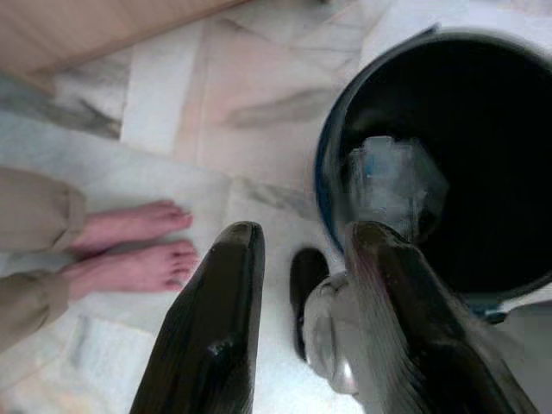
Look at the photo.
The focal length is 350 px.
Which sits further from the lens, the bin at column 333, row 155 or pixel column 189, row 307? the bin at column 333, row 155
